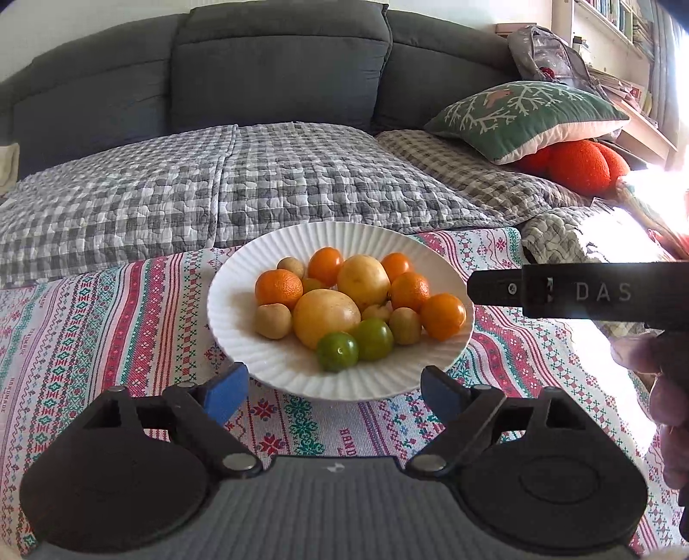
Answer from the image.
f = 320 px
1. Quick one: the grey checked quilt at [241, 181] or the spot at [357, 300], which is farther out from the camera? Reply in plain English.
In this photo, of the spot at [357, 300] and the grey checked quilt at [241, 181], the more distant one is the grey checked quilt at [241, 181].
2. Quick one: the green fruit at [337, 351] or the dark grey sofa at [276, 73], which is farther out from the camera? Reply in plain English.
In this photo, of the dark grey sofa at [276, 73] and the green fruit at [337, 351], the more distant one is the dark grey sofa.
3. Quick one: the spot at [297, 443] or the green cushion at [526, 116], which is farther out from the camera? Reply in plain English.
In this photo, of the green cushion at [526, 116] and the spot at [297, 443], the more distant one is the green cushion at [526, 116].
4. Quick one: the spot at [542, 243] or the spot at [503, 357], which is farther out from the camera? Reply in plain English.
In this photo, of the spot at [503, 357] and the spot at [542, 243], the more distant one is the spot at [542, 243].
